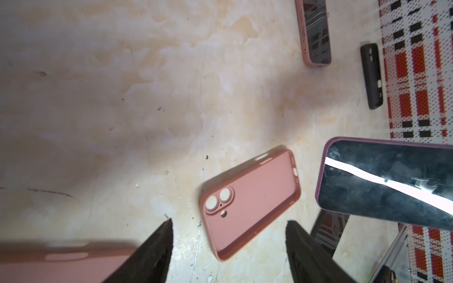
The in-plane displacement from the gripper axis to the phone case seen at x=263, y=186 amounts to 0.05 meters right and 0.06 meters down.
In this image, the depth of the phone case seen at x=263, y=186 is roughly 0.21 meters.
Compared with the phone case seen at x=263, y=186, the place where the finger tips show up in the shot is lower.
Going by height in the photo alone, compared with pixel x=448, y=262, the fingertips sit higher.
